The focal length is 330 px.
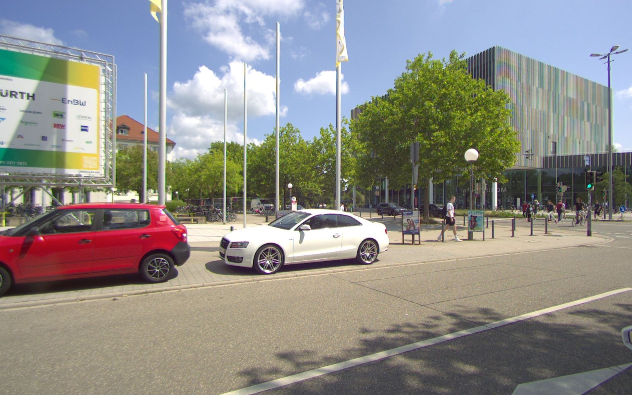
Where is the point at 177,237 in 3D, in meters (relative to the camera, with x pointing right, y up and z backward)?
(-2.78, -0.77, -6.62)

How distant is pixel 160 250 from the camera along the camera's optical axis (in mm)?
6527

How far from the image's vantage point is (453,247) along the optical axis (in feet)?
37.2

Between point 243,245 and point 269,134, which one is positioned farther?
point 269,134

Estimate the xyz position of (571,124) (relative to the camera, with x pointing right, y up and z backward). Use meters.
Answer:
(54.97, 15.01, -70.18)

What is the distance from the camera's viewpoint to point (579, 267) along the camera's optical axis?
7723 millimetres

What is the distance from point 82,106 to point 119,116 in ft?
192

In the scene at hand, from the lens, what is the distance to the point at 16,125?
844 cm

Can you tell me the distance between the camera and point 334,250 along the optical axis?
26.7ft

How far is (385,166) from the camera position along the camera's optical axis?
27.2 metres

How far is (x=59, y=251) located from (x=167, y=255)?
1.72m

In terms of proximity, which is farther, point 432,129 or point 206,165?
point 206,165

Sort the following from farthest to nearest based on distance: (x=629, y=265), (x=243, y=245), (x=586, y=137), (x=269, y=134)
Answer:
(x=586, y=137) > (x=269, y=134) > (x=629, y=265) > (x=243, y=245)

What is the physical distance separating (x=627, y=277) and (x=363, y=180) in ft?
59.9

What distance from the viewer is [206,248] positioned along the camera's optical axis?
10449 millimetres

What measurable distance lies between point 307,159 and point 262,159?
41.9ft

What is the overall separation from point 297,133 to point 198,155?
16807 mm

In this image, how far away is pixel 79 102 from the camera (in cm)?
908

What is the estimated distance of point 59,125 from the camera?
8.87 m

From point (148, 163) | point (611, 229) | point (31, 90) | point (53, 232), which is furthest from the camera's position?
point (148, 163)

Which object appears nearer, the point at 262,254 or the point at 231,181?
the point at 262,254

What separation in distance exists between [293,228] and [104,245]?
3739mm

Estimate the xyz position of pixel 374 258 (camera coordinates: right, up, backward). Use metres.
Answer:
(1.65, -1.62, -9.17)
